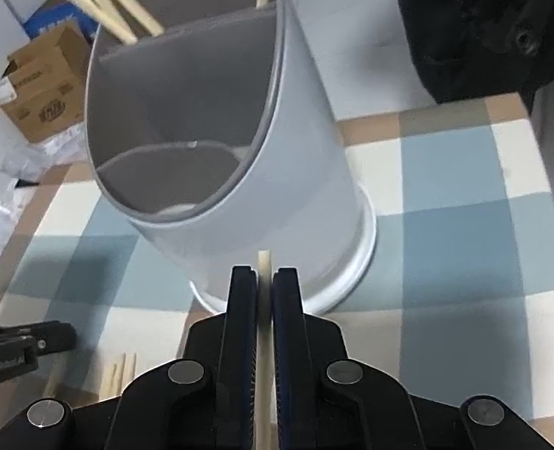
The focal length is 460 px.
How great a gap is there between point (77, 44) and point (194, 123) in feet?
3.48

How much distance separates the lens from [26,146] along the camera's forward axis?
1133 mm

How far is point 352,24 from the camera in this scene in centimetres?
119.4

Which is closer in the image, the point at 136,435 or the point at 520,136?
the point at 136,435

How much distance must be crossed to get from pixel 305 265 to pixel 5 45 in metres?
1.34

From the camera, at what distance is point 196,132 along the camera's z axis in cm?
22.1

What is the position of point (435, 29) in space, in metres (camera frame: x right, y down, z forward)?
(0.154, -0.183, 0.388)

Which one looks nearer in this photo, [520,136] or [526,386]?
[526,386]

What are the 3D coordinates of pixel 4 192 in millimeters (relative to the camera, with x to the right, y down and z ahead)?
(-725, -67, 1052)

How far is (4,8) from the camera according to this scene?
1.09 meters

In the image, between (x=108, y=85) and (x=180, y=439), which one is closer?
(x=180, y=439)

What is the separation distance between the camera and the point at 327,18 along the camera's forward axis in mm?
1258

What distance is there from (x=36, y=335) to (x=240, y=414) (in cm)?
21.7

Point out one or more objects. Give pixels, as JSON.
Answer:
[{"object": "chopstick", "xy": [265, 426]}]

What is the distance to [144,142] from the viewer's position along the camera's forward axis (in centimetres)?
21.8

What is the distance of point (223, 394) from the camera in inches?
3.15

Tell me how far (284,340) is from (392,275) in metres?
0.16

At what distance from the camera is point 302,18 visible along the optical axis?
1.31 m
